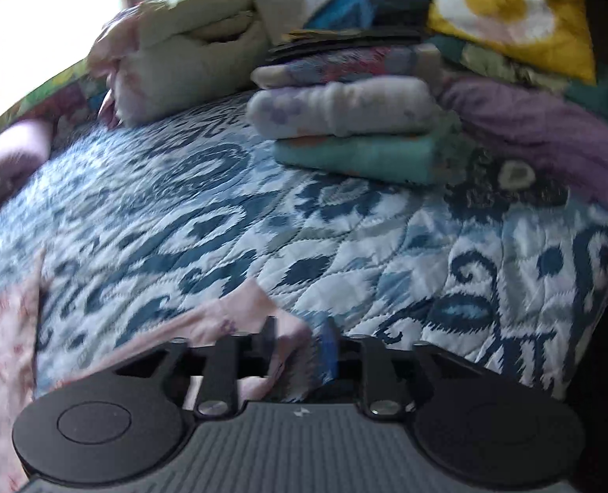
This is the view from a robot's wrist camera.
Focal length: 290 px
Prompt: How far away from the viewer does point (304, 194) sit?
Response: roughly 11.3 in

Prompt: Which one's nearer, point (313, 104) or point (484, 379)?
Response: point (484, 379)

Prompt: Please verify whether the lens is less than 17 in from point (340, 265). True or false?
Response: true

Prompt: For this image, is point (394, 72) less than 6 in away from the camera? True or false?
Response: false

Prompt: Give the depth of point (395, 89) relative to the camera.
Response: roughly 9.3 in

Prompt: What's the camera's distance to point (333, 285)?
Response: roughly 7.9 in

